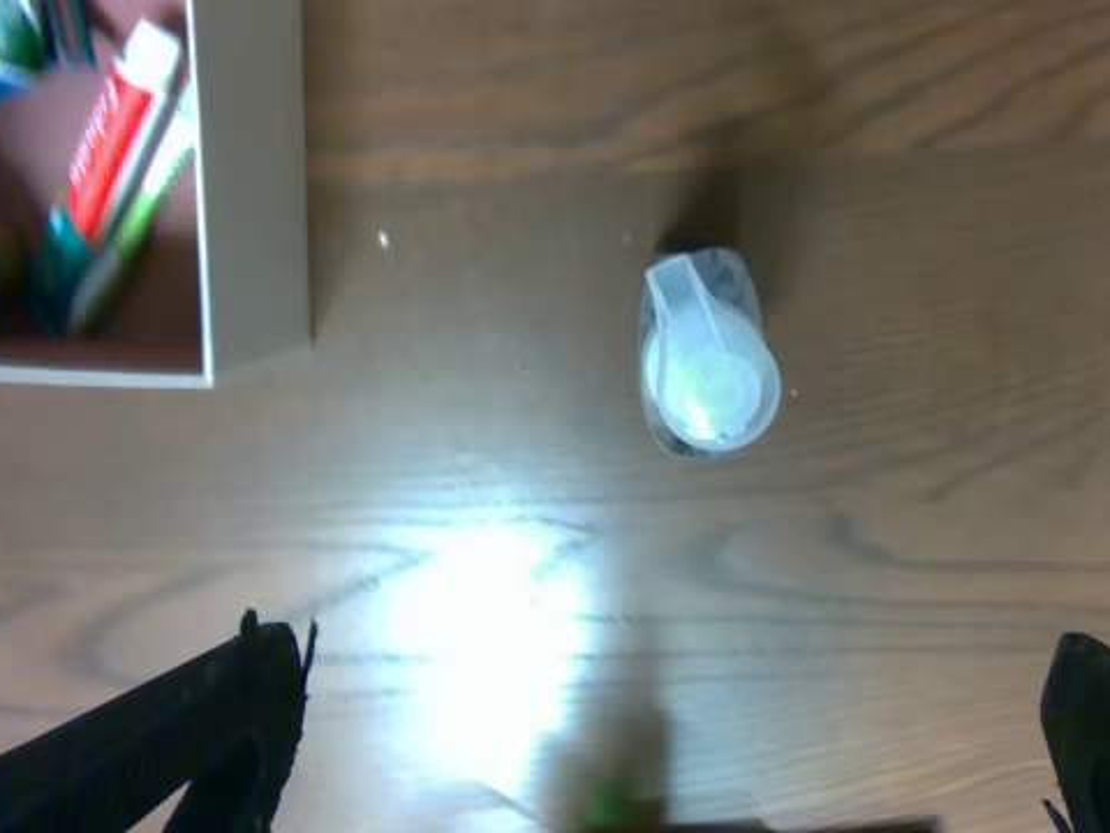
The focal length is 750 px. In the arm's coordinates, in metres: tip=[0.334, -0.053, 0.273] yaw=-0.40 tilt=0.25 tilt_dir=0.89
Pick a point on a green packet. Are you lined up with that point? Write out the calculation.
Green packet: pixel (8, 38)
Spot straight below the gripper: (632, 375)
Error right in the image ≈ -0.250 m
Error up in the image ≈ 0.141 m
Image right, in the arm's axes = (cos(yaw), sin(yaw)) = (cos(-0.40), sin(-0.40)) = (0.921, -0.389)
Image up, in the arm's axes = (-sin(yaw), cos(yaw)) = (0.389, 0.921)
Move = error right × image right + error up × image up = -0.250 × (0.921, -0.389) + 0.141 × (0.389, 0.921) = (-0.175, 0.227) m
Goal = tip + move = (0.334, -0.053) + (-0.175, 0.227) = (0.159, 0.174) m
Length of the move = √((-0.175)² + 0.227²) = 0.287 m
Lined up (within 0.02 m)? 0.287 ≥ 0.02, so no
